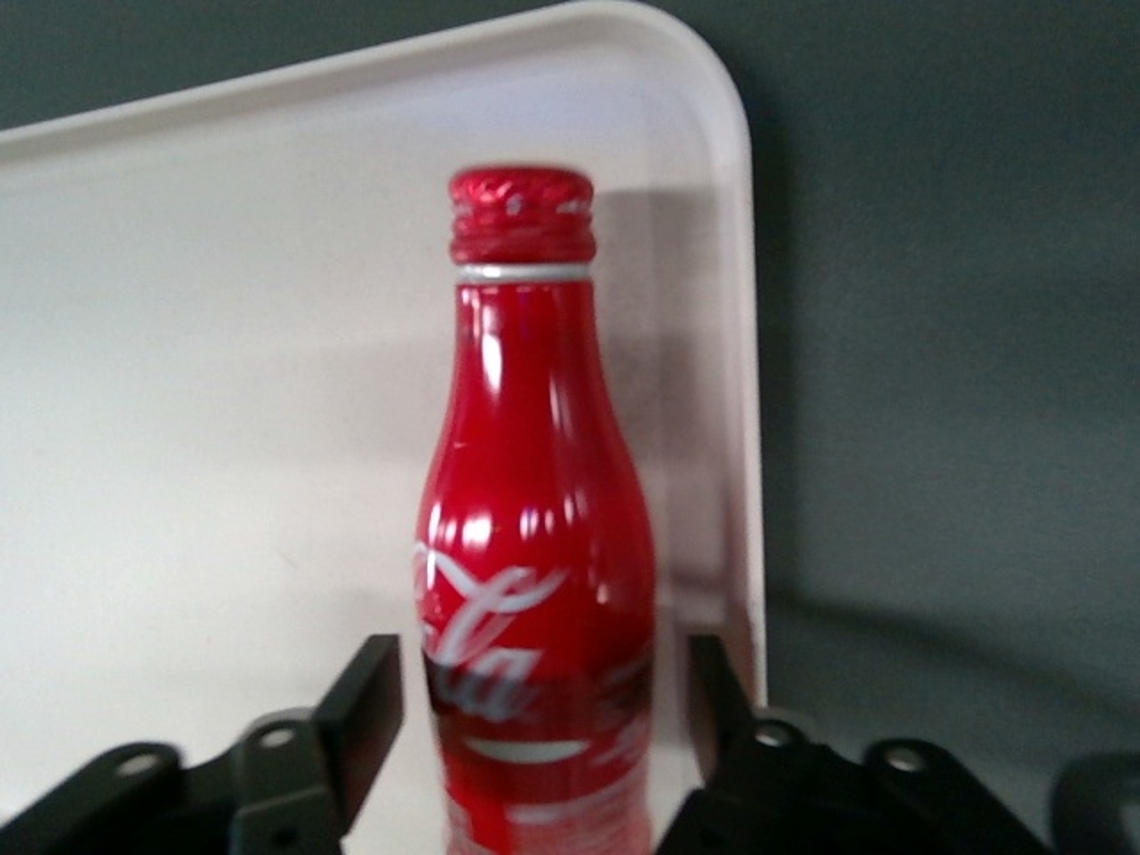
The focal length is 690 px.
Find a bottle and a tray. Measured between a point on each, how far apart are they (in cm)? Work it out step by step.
Bottle: pixel (531, 529), depth ≈ 13.3 cm
Tray: pixel (227, 276), depth ≈ 20.5 cm
Offset in the image plane ≈ 11.6 cm
Depth offset = 20.5 − 13.3 = 7.2 cm
Straight-line distance = √(offset in the image plane² + depth offset²) = √(11.6² + 7.2²) = 13.7 cm
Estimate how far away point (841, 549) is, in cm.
16.6
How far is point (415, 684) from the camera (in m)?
0.205
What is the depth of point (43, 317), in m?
0.231
